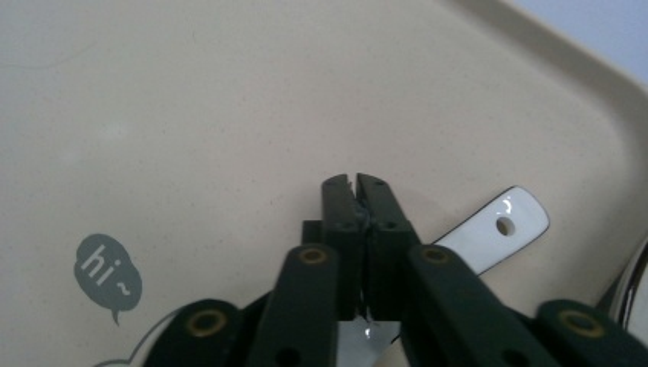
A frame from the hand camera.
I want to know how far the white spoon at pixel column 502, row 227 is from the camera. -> about 115 mm
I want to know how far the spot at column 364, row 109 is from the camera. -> about 132 mm
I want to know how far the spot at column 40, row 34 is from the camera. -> about 155 mm
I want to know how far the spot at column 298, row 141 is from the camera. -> about 129 mm
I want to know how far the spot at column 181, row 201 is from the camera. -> about 124 mm
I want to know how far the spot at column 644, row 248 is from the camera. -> about 82 mm
